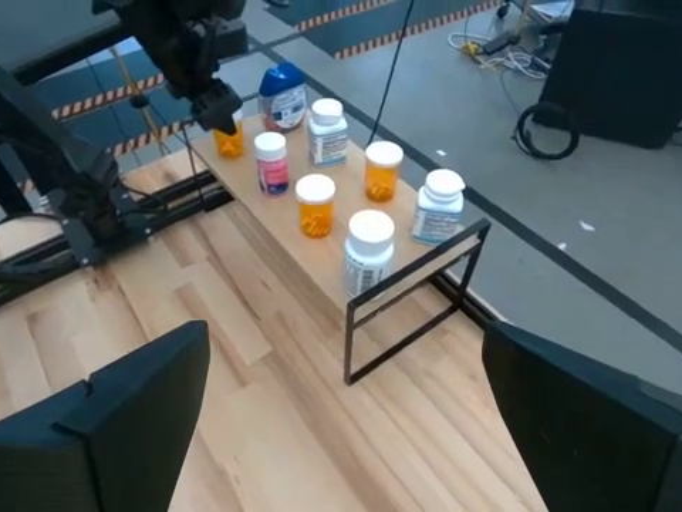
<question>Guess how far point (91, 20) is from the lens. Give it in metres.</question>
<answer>0.991 metres</answer>
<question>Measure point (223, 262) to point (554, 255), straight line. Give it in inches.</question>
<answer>60.5 inches</answer>
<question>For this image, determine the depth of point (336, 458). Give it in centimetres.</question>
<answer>54.1 centimetres</answer>
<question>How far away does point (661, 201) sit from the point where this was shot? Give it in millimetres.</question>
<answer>2091 millimetres</answer>
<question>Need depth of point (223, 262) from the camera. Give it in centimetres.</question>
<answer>72.8 centimetres</answer>
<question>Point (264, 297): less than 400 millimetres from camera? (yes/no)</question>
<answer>No</answer>
